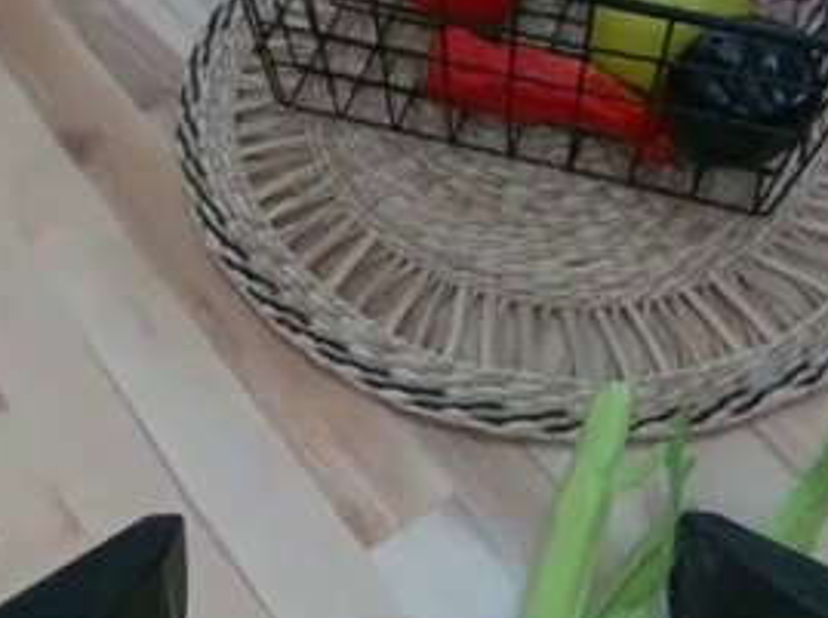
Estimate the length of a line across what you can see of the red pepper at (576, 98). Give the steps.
Actual size: about 10.8 cm
Endpoints: (433, 59), (659, 121)
Size in pixels = sqrt((659 - 433)^2 + (121 - 59)^2) = 234 px
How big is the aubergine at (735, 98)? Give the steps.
Actual size: about 6.2 cm
Endpoints: (663, 98), (820, 98)
Size in pixels = 820 - 663 = 157 px
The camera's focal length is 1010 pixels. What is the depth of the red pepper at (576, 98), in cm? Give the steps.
Depth = focal length * actual size / size in pixels = 1010 * 10.8 / 234 = 46.6 cm
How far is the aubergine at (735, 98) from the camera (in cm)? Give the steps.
Depth = focal length * actual size / size in pixels = 1010 * 6.2 / 157 = 39.9 cm
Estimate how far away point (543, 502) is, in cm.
39.9
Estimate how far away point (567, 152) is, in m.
0.484
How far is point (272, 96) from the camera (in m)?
0.513
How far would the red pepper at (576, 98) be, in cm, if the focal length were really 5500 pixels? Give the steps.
Depth = focal length * actual size / size in pixels = 5500 * 10.8 / 234 = 253.8 cm
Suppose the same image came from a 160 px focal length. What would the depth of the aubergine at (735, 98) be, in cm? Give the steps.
Depth = focal length * actual size / size in pixels = 160 * 6.2 / 157 = 6.3 cm
